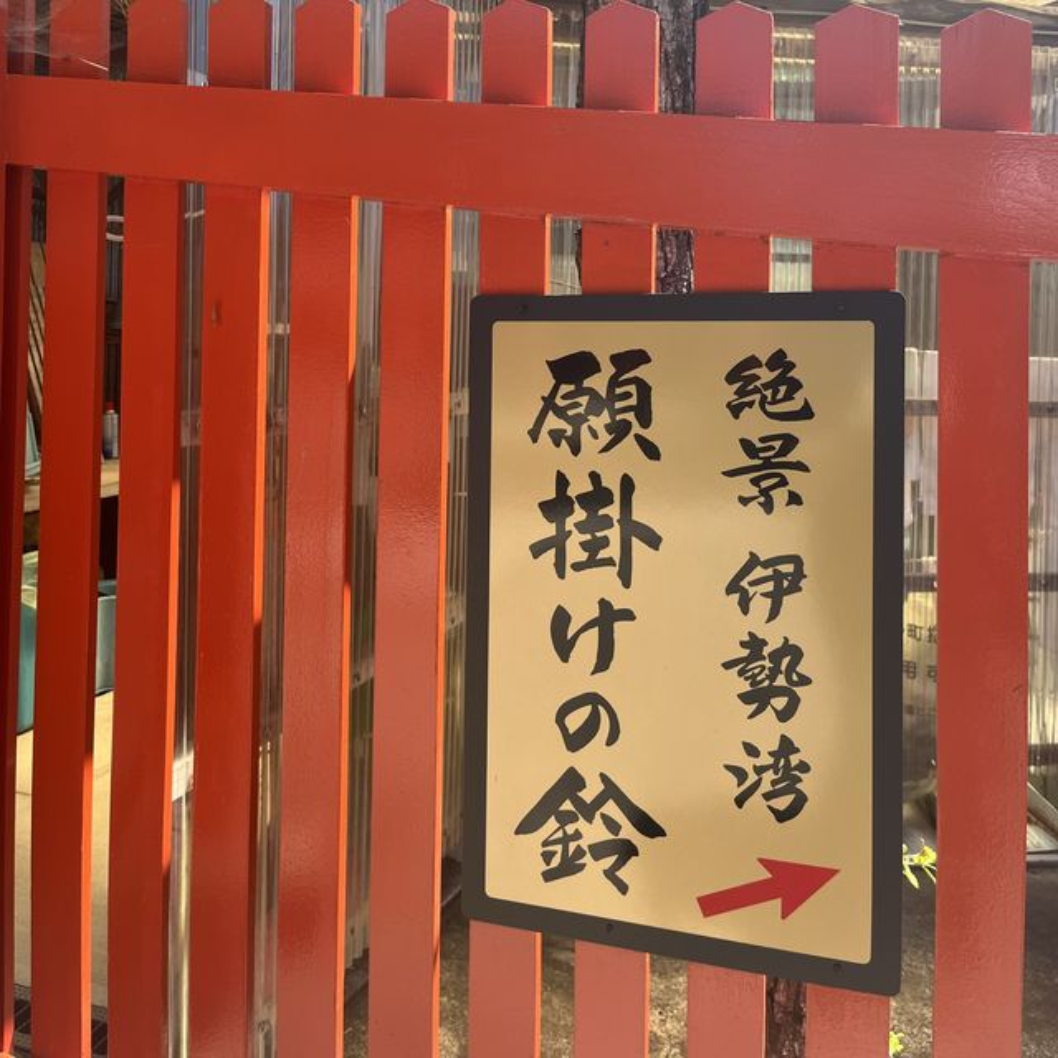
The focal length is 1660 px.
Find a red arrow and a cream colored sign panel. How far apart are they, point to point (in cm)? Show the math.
Red arrow: at (771, 888), depth ≈ 148.5 cm
Cream colored sign panel: at (685, 629), depth ≈ 151.0 cm
Offset across the image ≈ 24.2 cm
Depth offset = 151.0 − 148.5 = 2.5 cm
Total distance = √(offset across the image² + depth offset²) = √(24.2² + 2.5²) = 24.3 cm
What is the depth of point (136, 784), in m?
1.662
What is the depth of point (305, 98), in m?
1.558
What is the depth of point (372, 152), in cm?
154.8
